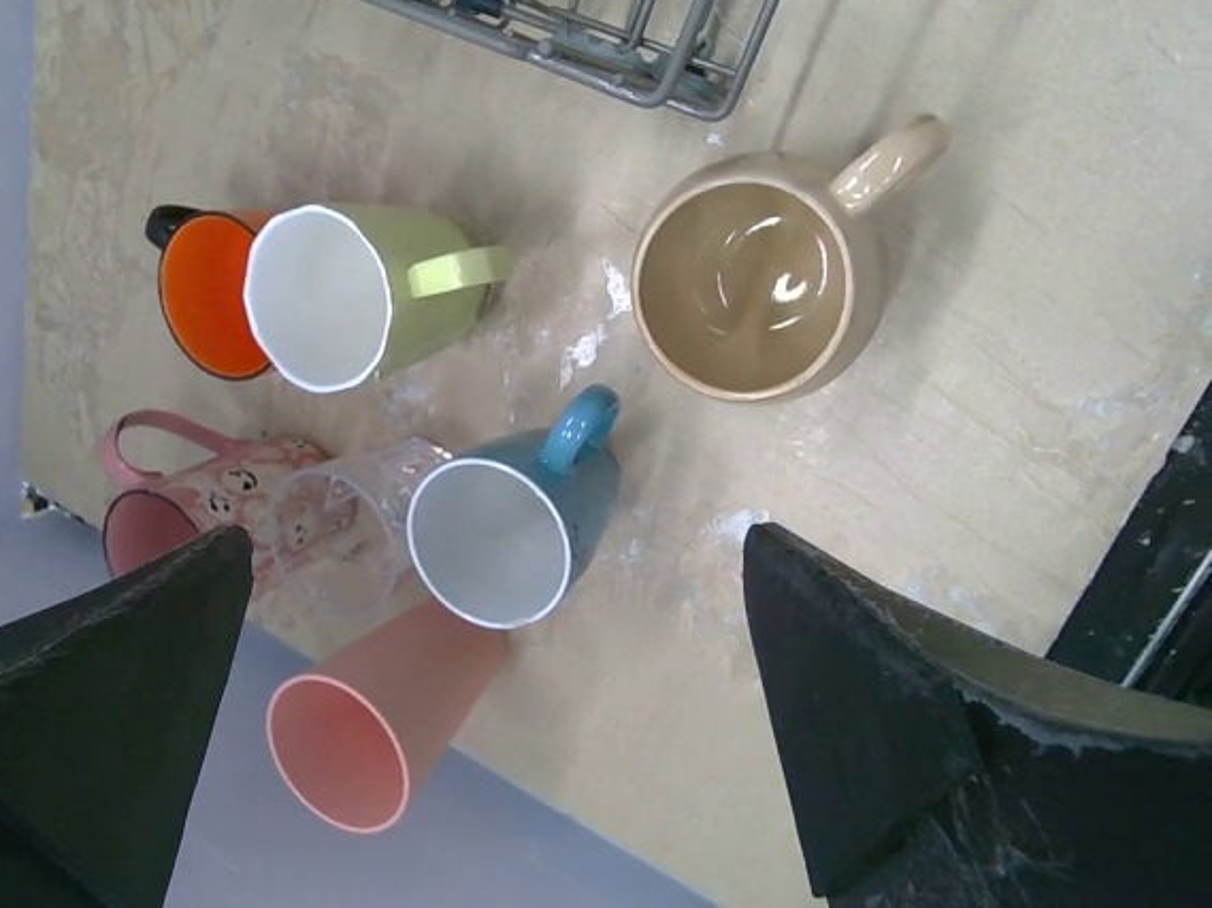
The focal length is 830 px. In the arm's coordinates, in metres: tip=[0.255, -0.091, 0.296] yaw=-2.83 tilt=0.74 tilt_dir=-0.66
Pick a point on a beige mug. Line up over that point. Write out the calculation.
Beige mug: pixel (759, 288)
Where the gripper would land: (787, 335)
Error right in the image ≈ -0.015 m
Error up in the image ≈ 0.021 m
Image right, in the arm's axes = (cos(yaw), sin(yaw)) = (cos(-2.83), sin(-2.83)) = (-0.952, -0.307)
Image up, in the arm's axes = (-sin(yaw), cos(yaw)) = (0.307, -0.952)
Move = error right · image right + error up · image up = -0.015 · (-0.952, -0.307) + 0.021 · (0.307, -0.952) = (0.021, -0.015) m
New position = tip + move = (0.255, -0.091) + (0.021, -0.015) = (0.276, -0.106) m
Length of the move = √(0.021² + (-0.015)²) = 0.026 m
Lined up to begin with (within 0.02 m)? 0.026 ≥ 0.02, so no
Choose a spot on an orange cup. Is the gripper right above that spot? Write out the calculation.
Orange cup: pixel (205, 246)
Where the gripper would land: (787, 335)
Error right in the image ≈ -0.292 m
Error up in the image ≈ 0.035 m
Image right, in the arm's axes = (cos(yaw), sin(yaw)) = (cos(-2.83), sin(-2.83)) = (-0.952, -0.307)
Image up, in the arm's axes = (-sin(yaw), cos(yaw)) = (0.307, -0.952)
Move = error right · image right + error up · image up = -0.292 · (-0.952, -0.307) + 0.035 · (0.307, -0.952) = (0.289, 0.056) m
New position = tip + move = (0.255, -0.091) + (0.289, 0.056) = (0.544, -0.035) m
Length of the move = √(0.289² + 0.056²) = 0.294 m
Lined up (within 0.02 m)? 0.294 ≥ 0.02, so no
